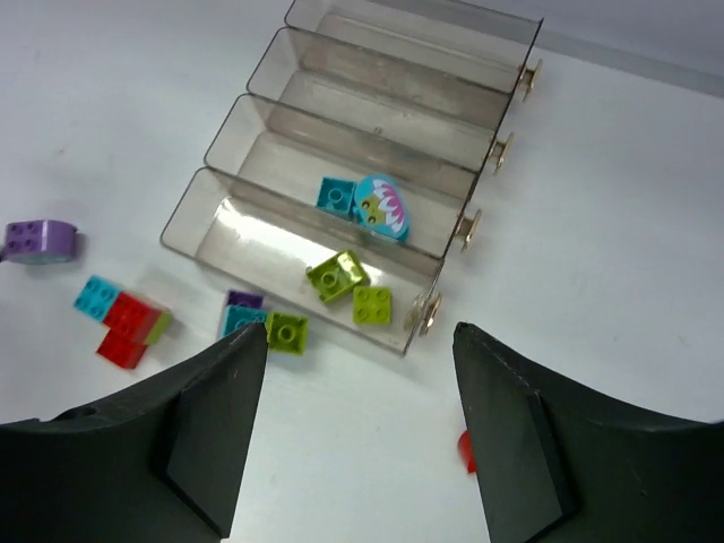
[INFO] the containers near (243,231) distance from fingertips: 31.0 centimetres
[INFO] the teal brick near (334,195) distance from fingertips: 28.1 centimetres
